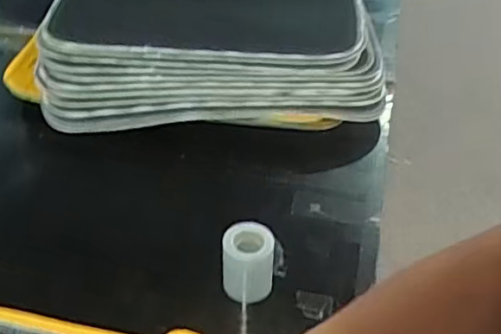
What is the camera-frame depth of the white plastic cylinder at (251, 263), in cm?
62.8
